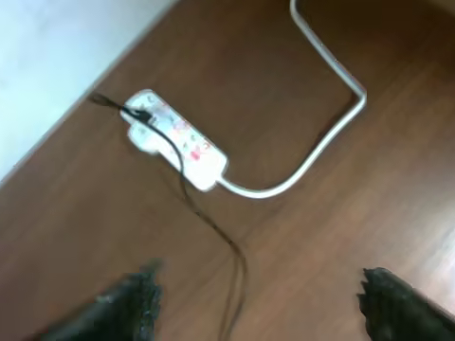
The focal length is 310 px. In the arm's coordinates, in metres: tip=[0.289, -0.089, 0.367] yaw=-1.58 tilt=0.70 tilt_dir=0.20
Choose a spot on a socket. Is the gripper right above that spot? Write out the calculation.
Socket: pixel (177, 137)
Spot straight below the gripper: (300, 256)
Offset right in the image ≈ -0.191 m
Offset up in the image ≈ 0.182 m
Image right, in the arm's axes = (cos(yaw), sin(yaw)) = (cos(-1.58), sin(-1.58)) = (-0.009, -1.000)
Image up, in the arm's axes = (-sin(yaw), cos(yaw)) = (1.000, -0.009)
Move = offset right × image right + offset up × image up = -0.191 × (-0.009, -1.000) + 0.182 × (1.000, -0.009) = (0.184, 0.189) m
Goal = tip + move = (0.289, -0.089) + (0.184, 0.189) = (0.473, 0.100) m
Length of the move = √(0.184² + 0.189²) = 0.264 m
Lined up (within 0.02 m)? 0.264 ≥ 0.02, so no
